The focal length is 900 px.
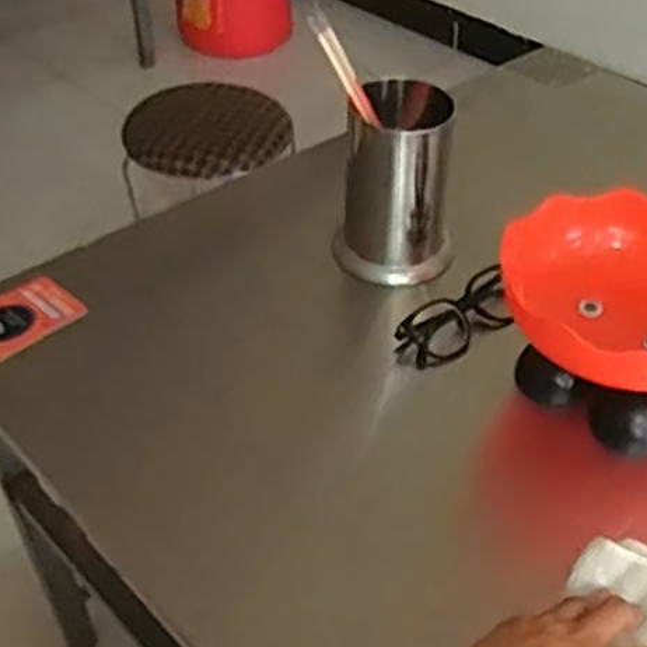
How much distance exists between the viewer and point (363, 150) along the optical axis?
85.7cm

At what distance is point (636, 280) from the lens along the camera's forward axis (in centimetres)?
74.0

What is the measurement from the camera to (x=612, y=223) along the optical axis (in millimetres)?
738

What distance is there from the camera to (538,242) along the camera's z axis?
2.444 ft

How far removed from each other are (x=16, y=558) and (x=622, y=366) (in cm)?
99.9

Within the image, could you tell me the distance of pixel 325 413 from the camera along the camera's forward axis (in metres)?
1.08

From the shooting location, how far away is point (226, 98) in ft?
5.57

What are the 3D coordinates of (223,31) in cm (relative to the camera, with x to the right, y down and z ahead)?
(-26.9, -83.5, 263.7)

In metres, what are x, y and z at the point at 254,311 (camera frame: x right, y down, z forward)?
(-0.096, -0.019, 1.391)

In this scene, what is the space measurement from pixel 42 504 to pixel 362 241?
437 millimetres

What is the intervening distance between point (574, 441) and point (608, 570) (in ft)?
0.52

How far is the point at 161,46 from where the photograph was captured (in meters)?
2.58

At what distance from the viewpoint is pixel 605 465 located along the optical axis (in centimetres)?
72.6

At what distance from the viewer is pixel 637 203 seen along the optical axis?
0.73 metres

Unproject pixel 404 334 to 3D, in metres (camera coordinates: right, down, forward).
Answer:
(0.077, 0.009, 0.816)

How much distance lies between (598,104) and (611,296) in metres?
0.41
